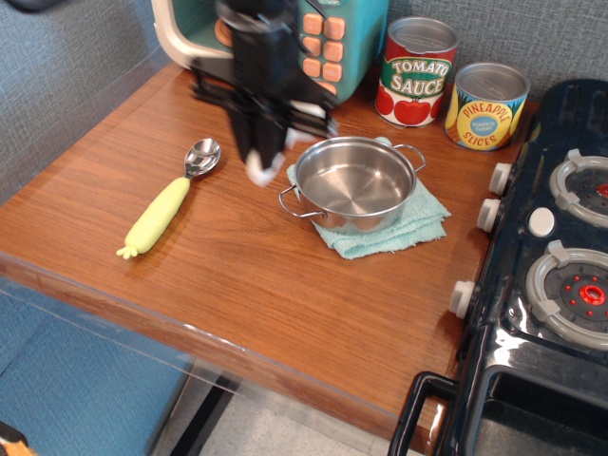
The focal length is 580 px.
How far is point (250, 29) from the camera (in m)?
0.317
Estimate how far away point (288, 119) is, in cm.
36.9
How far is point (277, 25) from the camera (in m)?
0.321
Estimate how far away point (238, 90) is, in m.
0.372
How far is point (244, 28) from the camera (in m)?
0.317
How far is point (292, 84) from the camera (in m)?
0.357
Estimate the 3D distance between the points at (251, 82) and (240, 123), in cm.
3.3
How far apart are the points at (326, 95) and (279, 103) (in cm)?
3.2
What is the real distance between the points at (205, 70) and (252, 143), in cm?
5.8
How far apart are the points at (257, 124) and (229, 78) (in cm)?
4.4
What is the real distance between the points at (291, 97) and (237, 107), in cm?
4.0
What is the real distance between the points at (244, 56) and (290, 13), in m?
0.037
